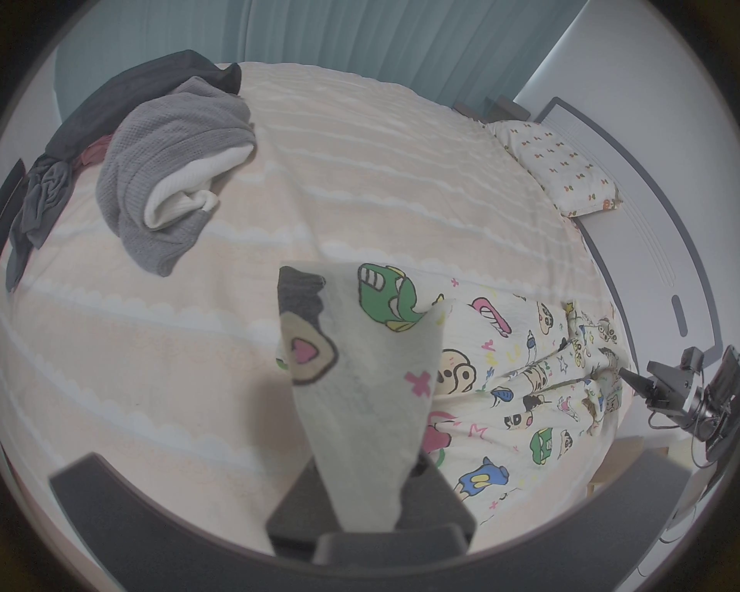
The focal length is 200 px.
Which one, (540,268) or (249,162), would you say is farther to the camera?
(540,268)

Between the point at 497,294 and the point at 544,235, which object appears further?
the point at 544,235

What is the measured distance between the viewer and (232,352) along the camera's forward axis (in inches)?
4.20

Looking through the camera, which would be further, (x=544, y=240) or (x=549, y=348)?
(x=544, y=240)

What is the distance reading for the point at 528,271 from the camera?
0.250 metres

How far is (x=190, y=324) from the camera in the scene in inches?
4.11

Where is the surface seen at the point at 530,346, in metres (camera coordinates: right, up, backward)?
(0.144, -0.044, -0.145)

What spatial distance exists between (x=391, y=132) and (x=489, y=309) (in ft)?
1.196

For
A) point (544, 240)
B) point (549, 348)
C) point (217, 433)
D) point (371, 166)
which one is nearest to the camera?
point (217, 433)

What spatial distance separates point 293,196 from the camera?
0.525 ft

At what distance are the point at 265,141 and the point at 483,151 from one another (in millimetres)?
629

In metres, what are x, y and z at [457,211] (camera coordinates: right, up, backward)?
(0.118, 0.112, -0.241)

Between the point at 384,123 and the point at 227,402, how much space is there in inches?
19.17

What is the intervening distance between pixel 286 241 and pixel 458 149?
0.486 metres

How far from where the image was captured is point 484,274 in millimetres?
206

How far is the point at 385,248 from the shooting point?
0.559 feet

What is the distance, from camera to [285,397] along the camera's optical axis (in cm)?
10.7

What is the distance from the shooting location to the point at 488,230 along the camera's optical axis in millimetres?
250

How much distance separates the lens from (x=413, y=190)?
0.228 meters

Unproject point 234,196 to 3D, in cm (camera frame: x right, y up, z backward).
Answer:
(-12.4, 9.3, -15.2)

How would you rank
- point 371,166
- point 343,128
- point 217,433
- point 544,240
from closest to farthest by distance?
1. point 217,433
2. point 371,166
3. point 343,128
4. point 544,240

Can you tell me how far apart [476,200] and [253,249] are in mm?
321

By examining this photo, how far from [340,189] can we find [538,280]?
0.311 m
